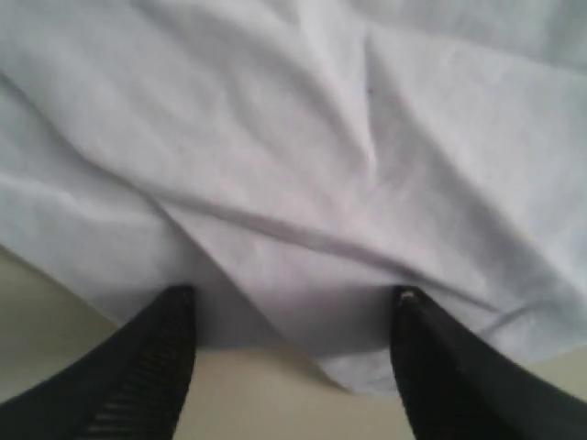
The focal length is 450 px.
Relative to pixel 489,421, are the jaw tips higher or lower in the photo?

Higher

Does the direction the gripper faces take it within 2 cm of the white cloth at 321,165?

No

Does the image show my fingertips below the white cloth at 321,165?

Yes

